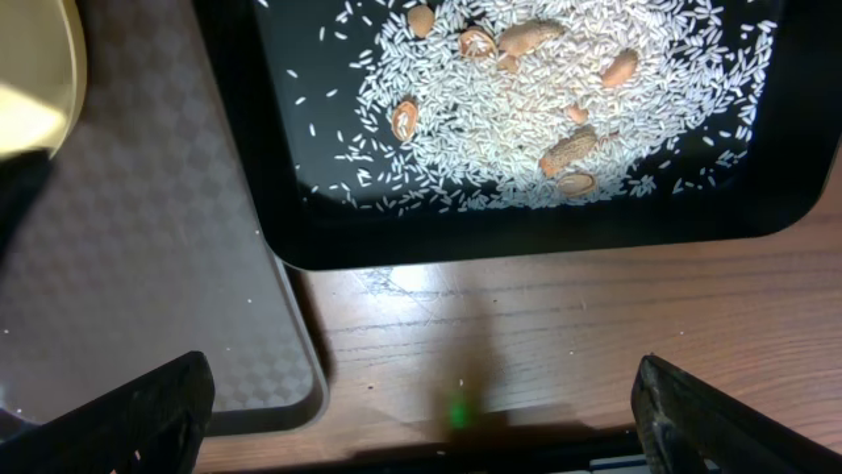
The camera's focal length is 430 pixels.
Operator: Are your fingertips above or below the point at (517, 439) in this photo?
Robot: In the photo, the fingertips are above the point at (517, 439).
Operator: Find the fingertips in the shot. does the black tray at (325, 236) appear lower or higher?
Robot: The black tray at (325, 236) is higher in the shot.
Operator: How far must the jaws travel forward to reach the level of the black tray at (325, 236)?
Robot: 16 cm along the approach axis.
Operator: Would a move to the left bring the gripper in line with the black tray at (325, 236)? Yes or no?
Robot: Yes.
